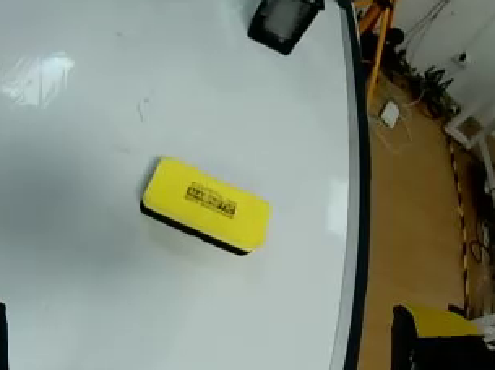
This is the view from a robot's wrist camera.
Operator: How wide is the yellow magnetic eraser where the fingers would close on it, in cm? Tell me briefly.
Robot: 5.1 cm, roughly.
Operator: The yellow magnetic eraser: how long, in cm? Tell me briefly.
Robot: I'd say 11.1 cm.
